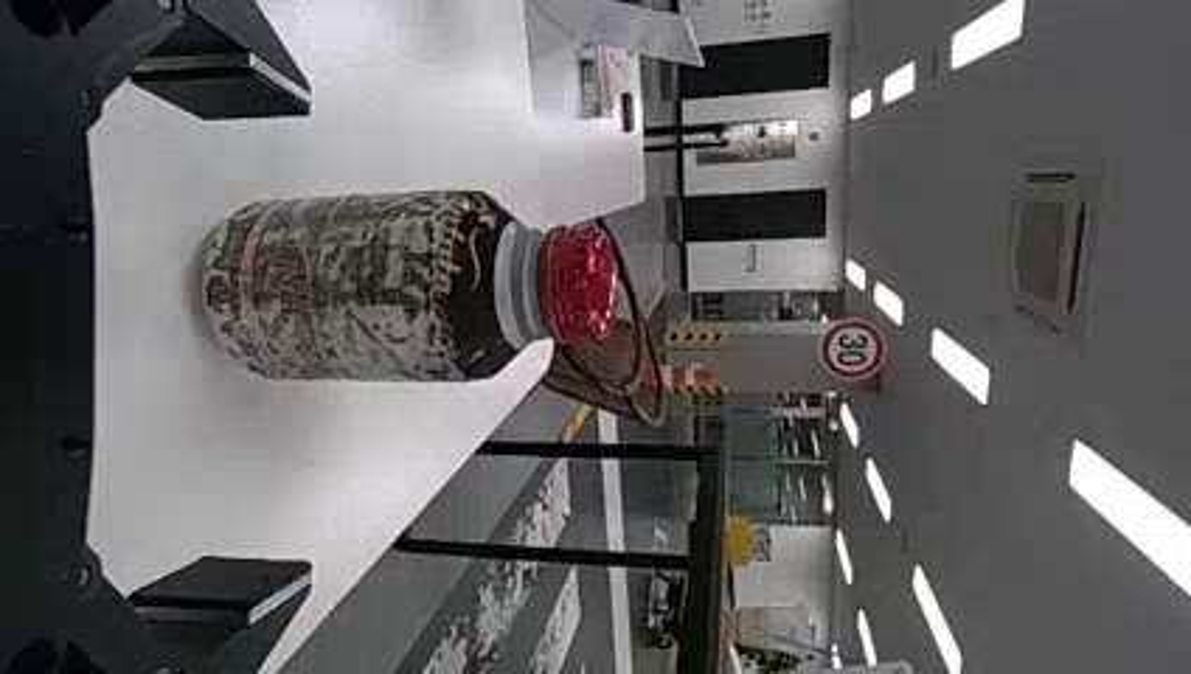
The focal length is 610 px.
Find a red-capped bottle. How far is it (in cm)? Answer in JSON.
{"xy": [394, 287], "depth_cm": 18.0}
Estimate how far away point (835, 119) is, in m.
8.093
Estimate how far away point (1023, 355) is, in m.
3.719
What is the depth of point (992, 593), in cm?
419.5
